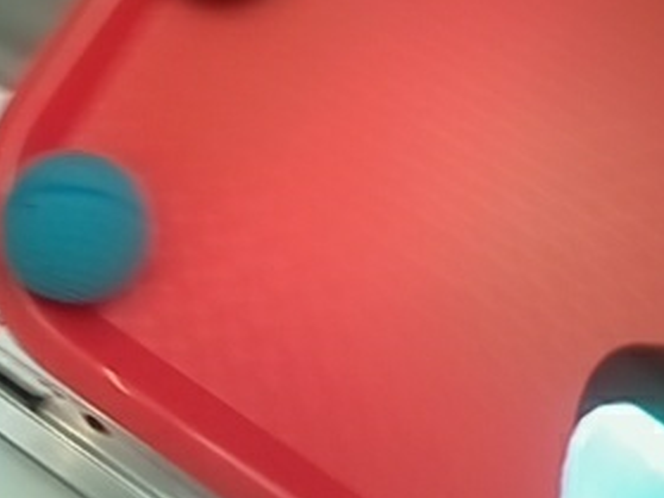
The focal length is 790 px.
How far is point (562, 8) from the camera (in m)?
0.26
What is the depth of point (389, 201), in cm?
24.6
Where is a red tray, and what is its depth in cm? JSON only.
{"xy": [550, 115], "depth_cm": 24.8}
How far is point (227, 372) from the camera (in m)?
0.24
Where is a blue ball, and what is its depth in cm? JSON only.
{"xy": [53, 249], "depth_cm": 22.7}
